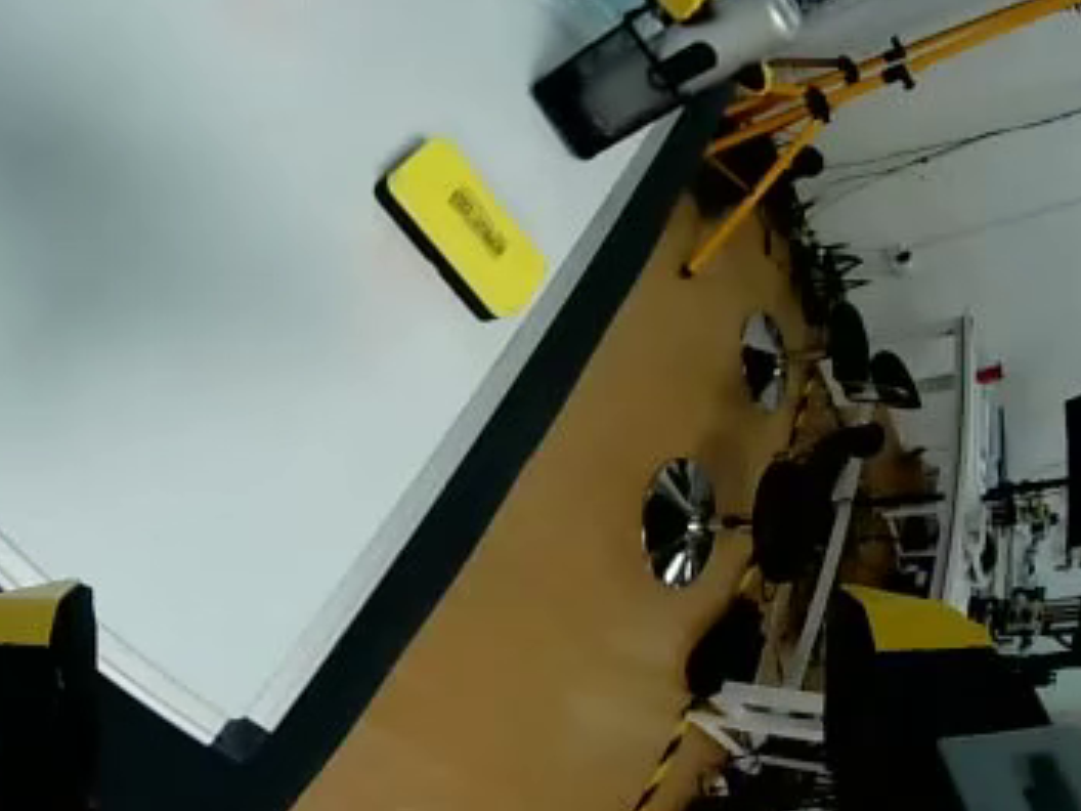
What's the physical length of the yellow eraser at x=434, y=195?
109mm end to end.
So how far away from us is the yellow eraser at x=434, y=195 in this picture?
Somewhere near 361mm.
